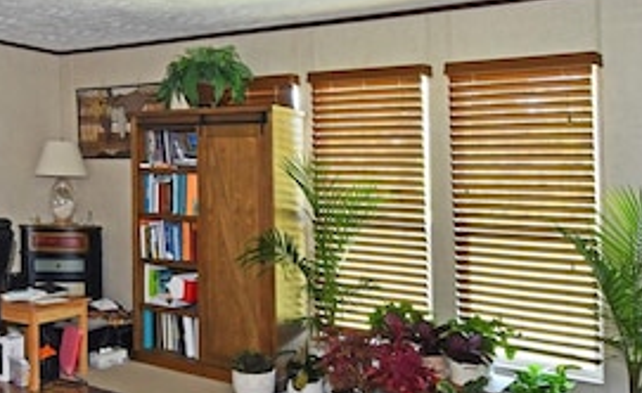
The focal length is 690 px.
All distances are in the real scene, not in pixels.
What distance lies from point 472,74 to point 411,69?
377 mm

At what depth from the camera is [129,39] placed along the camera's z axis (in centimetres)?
541

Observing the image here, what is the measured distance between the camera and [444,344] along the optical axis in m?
4.05

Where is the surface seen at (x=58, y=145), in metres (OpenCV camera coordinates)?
(-2.21, -0.43, 5.56)

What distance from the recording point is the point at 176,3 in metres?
4.31

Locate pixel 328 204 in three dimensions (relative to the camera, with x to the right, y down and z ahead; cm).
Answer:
(2, 5, 438)

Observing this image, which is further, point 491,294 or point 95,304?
point 95,304

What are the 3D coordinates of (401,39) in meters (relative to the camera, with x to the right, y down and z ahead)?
(0.48, -1.00, 4.55)

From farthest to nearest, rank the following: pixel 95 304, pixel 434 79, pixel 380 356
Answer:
pixel 95 304, pixel 434 79, pixel 380 356

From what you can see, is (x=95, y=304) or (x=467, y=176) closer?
(x=467, y=176)

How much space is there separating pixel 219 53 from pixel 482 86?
1.66 m

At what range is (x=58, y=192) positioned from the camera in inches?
226

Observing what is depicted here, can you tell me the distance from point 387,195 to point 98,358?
2.30 m

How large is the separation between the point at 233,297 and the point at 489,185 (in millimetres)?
1742

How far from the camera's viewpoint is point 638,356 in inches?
140

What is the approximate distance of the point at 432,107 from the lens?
444 centimetres

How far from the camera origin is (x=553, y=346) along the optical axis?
4073 mm

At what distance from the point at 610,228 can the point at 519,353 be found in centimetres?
90

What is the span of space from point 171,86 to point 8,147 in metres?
1.82

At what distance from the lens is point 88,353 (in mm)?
4708

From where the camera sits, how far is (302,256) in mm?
4646

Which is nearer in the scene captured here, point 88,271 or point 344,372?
point 344,372

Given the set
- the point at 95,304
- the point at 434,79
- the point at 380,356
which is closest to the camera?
the point at 380,356
